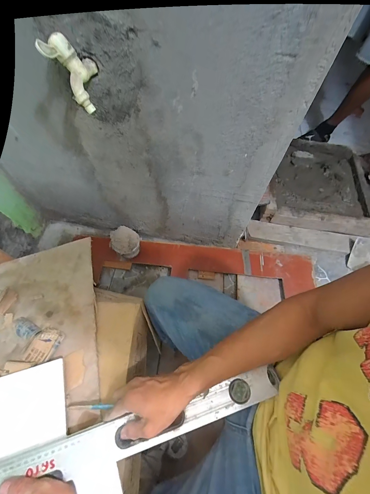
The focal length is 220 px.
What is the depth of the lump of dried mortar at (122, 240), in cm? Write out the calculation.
Edge pixels: (124, 226), (125, 258)
Real size ≈ 11.3 cm
Size in the image = √((125 - 124)² + (258 - 226)²) = 32 px
Distance = focal length × real size / size in the image = 220 × 11.3 / 32 = 77.7 cm
